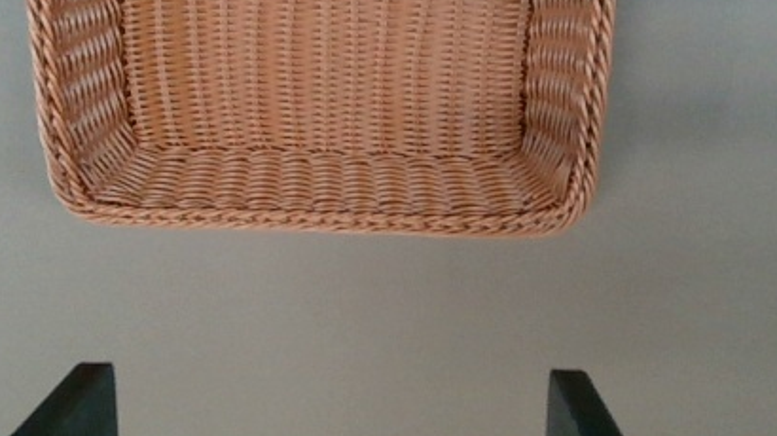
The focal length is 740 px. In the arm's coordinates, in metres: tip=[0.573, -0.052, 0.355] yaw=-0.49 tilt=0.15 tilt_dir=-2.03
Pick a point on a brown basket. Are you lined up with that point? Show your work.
Brown basket: at (307, 19)
Going straight down, the gripper lands at: (361, 103)
Offset right in the picture: about -0.034 m
Offset up in the picture: about 0.058 m
Picture right, in the arm's axes = (cos(yaw), sin(yaw)) = (cos(-0.49), sin(-0.49)) = (0.882, -0.471)
Picture up, in the arm's axes = (-sin(yaw), cos(yaw)) = (0.471, 0.882)
Move = offset right * picture right + offset up * picture up = -0.034 * (0.882, -0.471) + 0.058 * (0.471, 0.882) = (-0.003, 0.067) m
New position = tip + move = (0.573, -0.052) + (-0.003, 0.067) = (0.570, 0.015) m
Distance to move = sqrt((-0.003)^2 + 0.067^2) = 0.067 m
Lined up (within 0.02 m)? 0.067 >= 0.02, so no
